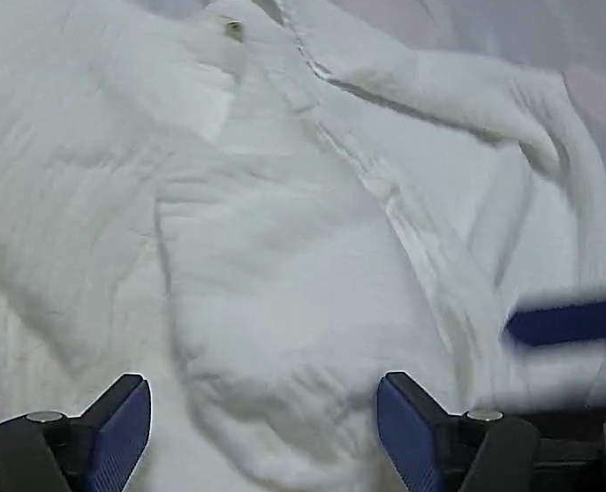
Q1. What distance is point x=541, y=238 from the camera at?
A1. ~34.8 cm

Q2. Could you figure out which of point x=506, y=490 and point x=304, y=76 is farther away?
A2. point x=304, y=76

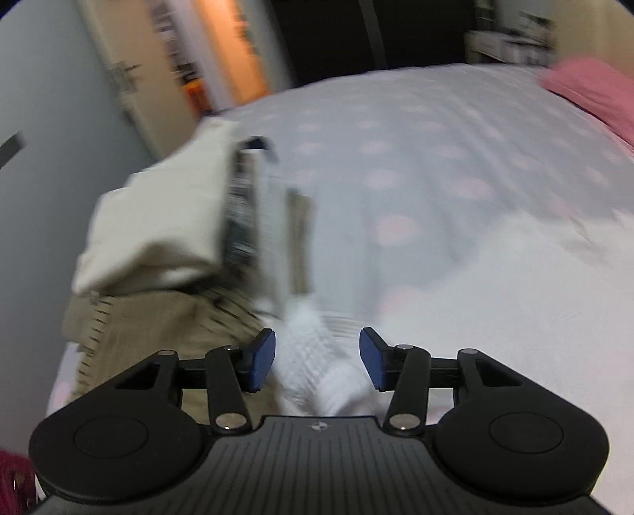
Q3. What distance is point x=279, y=87 from the camera at?
A3. ~212.5 cm

Q4. Could you figure out which of point x=152, y=119 and point x=178, y=107 is farther away?
A4. point x=178, y=107

